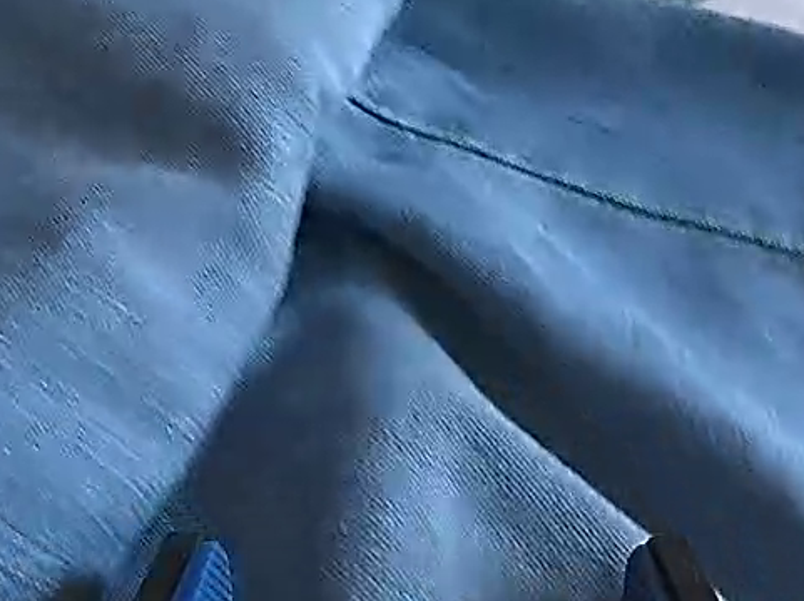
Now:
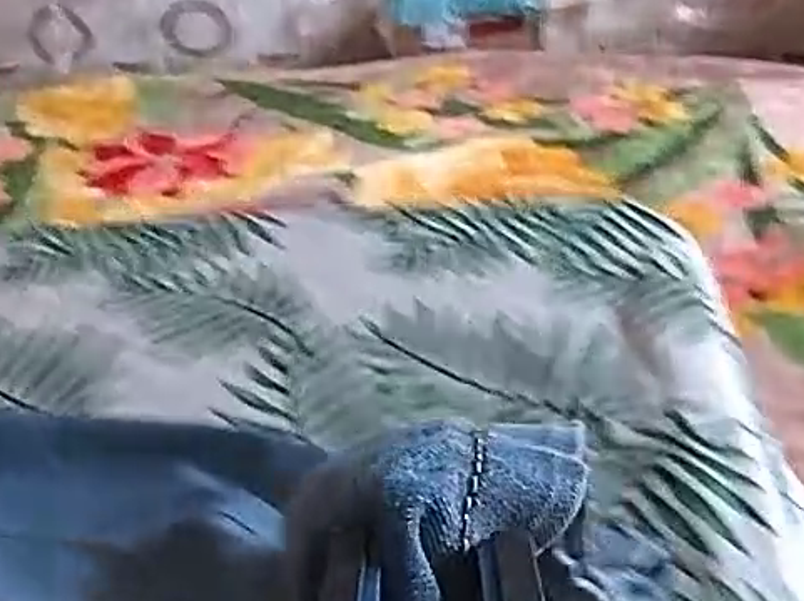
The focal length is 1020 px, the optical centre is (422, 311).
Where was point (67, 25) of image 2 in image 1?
out of view
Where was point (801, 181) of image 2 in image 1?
out of view
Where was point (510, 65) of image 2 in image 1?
out of view
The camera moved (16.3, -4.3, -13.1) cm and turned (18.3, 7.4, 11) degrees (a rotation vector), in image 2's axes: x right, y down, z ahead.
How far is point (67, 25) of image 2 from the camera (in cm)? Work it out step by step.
Match in image 1: out of view, so can't triangulate
Estimated depth ≈ 208.6 cm
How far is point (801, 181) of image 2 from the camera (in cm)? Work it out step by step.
Match in image 1: out of view, so can't triangulate
Estimated depth ≈ 105.2 cm
